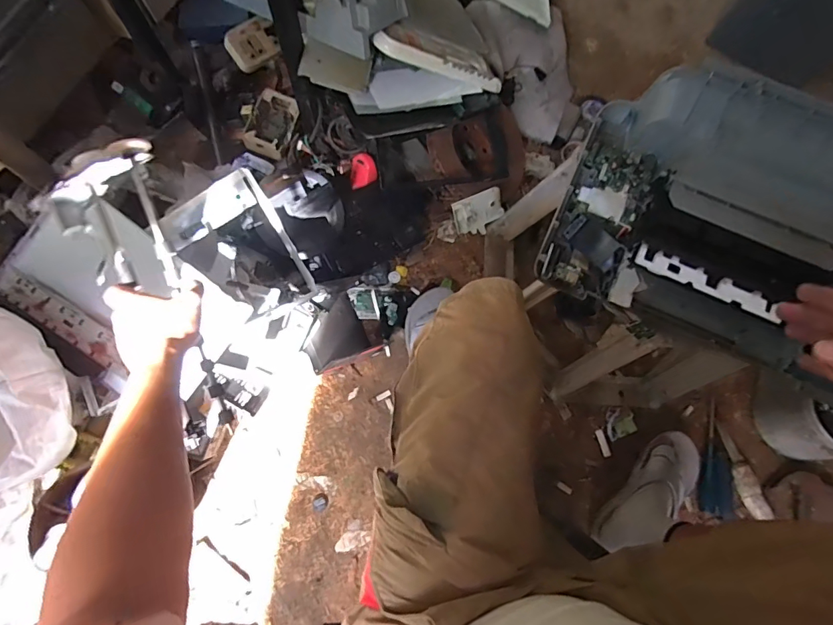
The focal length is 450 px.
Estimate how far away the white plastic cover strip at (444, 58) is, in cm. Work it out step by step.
Endpoints: (373, 37), (500, 80)
Actual size ≈ 23.4 cm
Apparent size = sqrt((500 - 373)^2 + (80 - 37)^2) = 134 px
Distance = focal length * actual size / apparent size = 450 * 23.4 / 134 = 78.6 cm
